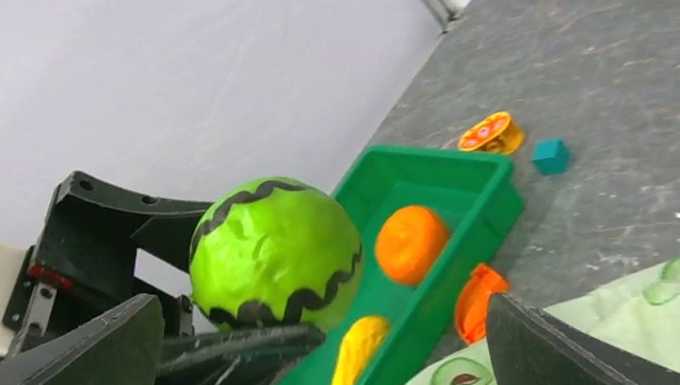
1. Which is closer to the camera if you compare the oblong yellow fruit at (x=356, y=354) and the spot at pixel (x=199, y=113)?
Going with the oblong yellow fruit at (x=356, y=354).
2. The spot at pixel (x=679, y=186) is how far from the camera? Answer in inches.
That's 18 inches.
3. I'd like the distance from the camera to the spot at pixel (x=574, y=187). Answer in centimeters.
Estimated at 53 centimeters.
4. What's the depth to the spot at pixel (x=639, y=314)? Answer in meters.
It's about 0.29 meters away.
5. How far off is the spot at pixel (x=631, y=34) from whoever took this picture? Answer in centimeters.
Maybe 62 centimeters.
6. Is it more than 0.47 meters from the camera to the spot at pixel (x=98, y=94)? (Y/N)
Y
